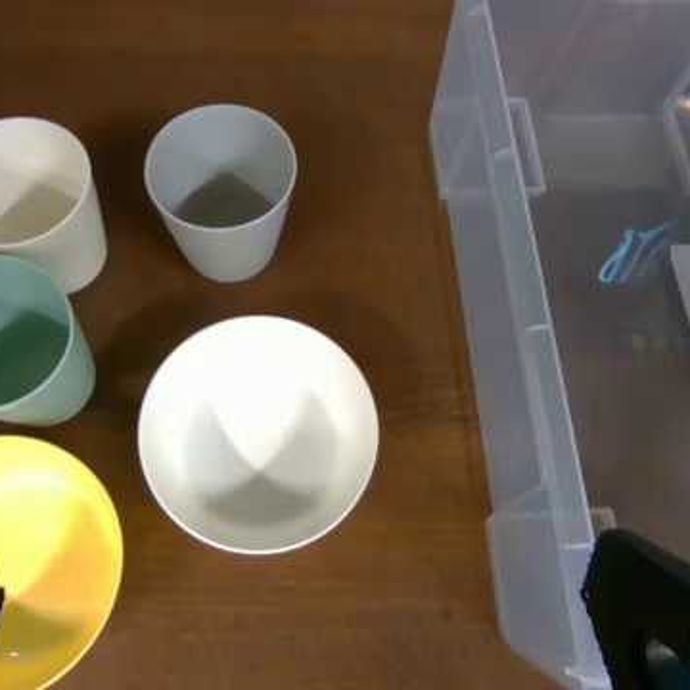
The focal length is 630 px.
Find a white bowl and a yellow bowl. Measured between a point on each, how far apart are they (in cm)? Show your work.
White bowl: at (259, 428), depth ≈ 35.7 cm
Yellow bowl: at (2, 489), depth ≈ 33.4 cm
Offset across the image ≈ 14.1 cm
Depth offset = 35.7 - 33.4 = 2.3 cm
Straight-line distance = sqrt(offset across the image^2 + depth offset^2) = sqrt(14.1^2 + 2.3^2) = 14.3 cm
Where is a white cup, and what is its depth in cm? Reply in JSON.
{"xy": [16, 202], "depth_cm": 36.1}
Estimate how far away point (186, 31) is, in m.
0.455
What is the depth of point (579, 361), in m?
0.379
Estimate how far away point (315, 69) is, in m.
0.448
